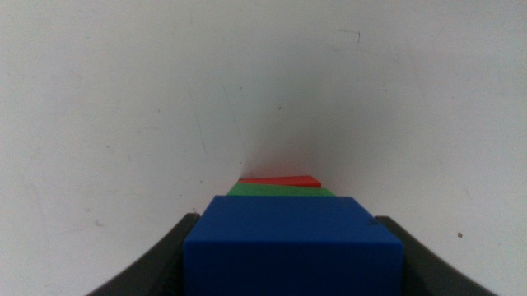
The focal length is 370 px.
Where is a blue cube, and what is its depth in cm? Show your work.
Pixel: (288, 246)
Opposite edges: (184, 245), (402, 245)
Size in the image = 402 − 184 = 218 px
Actual size ≈ 5.5 cm
Depth = focal length × actual size ÷ size in the image = 370 × 5.5 ÷ 218 = 9.3 cm
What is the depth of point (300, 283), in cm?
9.8
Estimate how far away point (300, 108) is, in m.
0.264
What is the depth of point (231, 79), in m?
0.260
